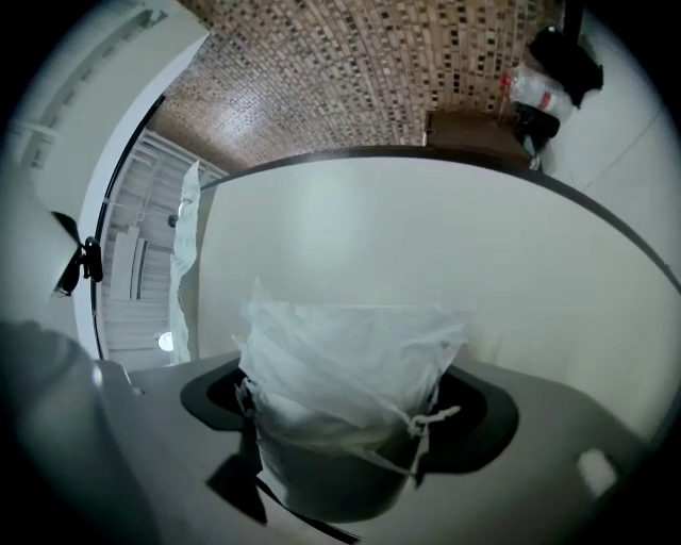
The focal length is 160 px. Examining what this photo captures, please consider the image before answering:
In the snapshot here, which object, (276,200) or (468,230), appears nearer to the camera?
(468,230)

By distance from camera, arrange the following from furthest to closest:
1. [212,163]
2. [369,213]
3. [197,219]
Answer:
1. [212,163]
2. [197,219]
3. [369,213]

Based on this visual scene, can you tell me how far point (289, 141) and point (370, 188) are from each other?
2.823 metres

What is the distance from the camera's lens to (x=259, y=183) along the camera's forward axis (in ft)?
0.738

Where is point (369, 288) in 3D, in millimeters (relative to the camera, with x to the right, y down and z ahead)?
(24, 18, 141)

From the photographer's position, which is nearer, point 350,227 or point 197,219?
point 350,227

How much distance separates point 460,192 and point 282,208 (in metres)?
0.197

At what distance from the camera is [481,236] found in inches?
4.05

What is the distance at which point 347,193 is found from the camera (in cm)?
15.5

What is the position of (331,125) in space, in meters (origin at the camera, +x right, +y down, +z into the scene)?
(-0.146, -1.877, 1.668)

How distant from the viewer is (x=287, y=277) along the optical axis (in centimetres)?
18.4

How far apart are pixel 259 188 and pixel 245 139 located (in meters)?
3.143

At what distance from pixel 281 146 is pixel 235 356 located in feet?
10.153

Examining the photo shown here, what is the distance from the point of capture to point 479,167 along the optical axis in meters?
0.101

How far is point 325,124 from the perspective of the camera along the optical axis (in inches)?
65.64

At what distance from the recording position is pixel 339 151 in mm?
162

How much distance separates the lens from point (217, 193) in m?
0.306
